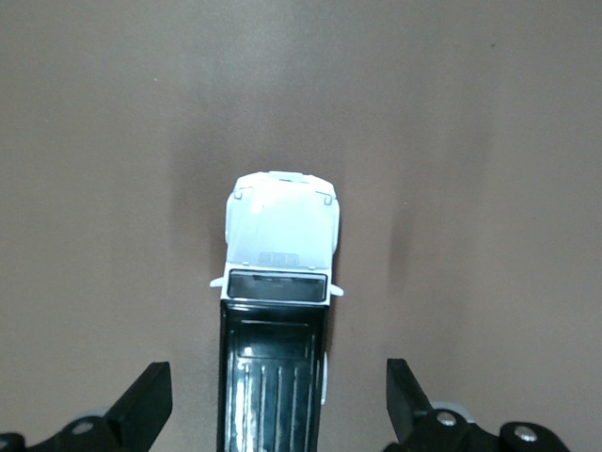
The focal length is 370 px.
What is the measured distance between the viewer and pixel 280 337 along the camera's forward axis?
14.5cm

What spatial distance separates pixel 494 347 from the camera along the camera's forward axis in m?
0.200

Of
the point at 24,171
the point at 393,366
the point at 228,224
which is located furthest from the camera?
the point at 24,171

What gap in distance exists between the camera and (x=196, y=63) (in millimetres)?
176

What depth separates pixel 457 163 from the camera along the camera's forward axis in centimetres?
18.5

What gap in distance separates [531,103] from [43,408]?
306mm

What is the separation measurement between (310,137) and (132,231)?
0.340 feet

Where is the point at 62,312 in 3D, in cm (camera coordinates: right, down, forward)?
(-12.9, 4.4, 19.3)

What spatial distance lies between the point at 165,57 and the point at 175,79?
11 mm

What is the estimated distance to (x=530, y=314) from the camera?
197mm

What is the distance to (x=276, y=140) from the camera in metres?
0.182

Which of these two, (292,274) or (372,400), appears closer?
(292,274)

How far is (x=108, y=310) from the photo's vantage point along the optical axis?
19.3cm

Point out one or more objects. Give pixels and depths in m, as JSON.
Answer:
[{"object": "white jeep toy", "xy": [277, 310], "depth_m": 0.144}]

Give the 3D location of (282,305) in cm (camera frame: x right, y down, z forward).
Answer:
(-0.8, 3.0, 14.4)

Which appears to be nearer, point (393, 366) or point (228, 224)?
point (393, 366)

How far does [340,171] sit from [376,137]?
2.5cm

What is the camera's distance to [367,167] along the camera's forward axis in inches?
7.27
